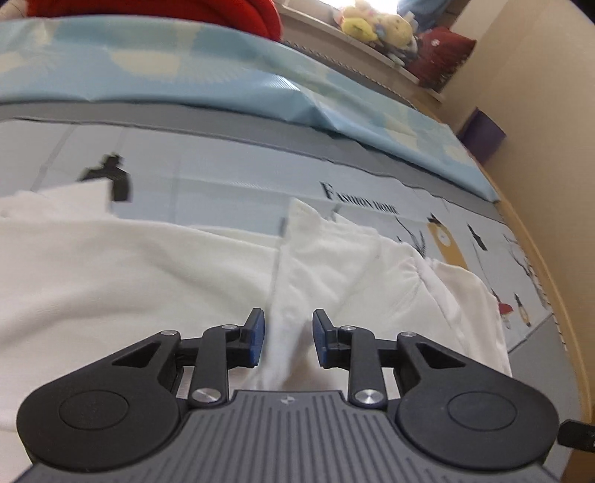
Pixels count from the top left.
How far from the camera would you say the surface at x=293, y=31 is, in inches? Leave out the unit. 31.6
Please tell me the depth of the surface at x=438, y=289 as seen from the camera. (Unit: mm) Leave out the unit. 217
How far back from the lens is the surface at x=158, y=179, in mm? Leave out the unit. 221
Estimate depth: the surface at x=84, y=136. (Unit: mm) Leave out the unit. 209
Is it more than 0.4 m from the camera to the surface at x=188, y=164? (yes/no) No
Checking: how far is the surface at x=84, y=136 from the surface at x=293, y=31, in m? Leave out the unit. 0.942
